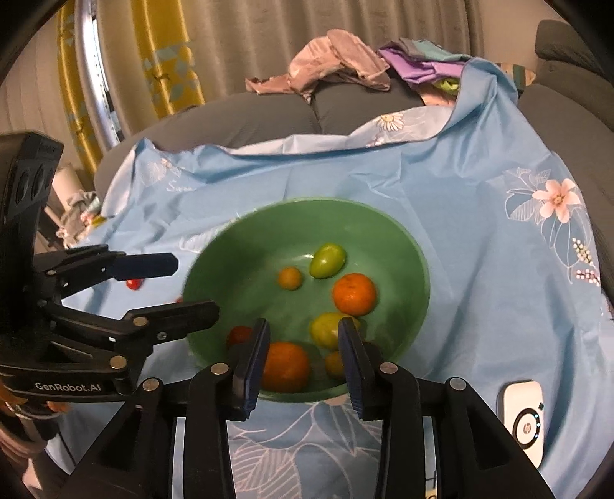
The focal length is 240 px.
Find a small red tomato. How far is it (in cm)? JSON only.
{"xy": [133, 285], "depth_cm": 30.4}
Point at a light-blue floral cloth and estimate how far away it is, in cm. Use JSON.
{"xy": [493, 208], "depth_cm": 32.2}
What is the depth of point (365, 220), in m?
0.237
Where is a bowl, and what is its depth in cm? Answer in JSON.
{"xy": [235, 271], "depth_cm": 25.5}
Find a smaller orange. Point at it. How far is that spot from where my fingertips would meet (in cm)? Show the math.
Where the fingertips would meet: at (307, 328), depth ≈ 12.9 cm
Smaller orange: at (355, 295), depth ≈ 21.1 cm
Forward = object depth - fingertip depth = 21.1 - 12.9 = 8.2 cm
Right of the fingertips ≈ 4.4 cm
Down from the fingertips ≈ -0.7 cm
Straight-line distance = sqrt(forward^2 + right^2 + down^2) = sqrt(8.2^2 + 4.4^2 + (-0.7)^2) = 9.3 cm
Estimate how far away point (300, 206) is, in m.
0.256
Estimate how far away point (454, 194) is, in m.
0.367
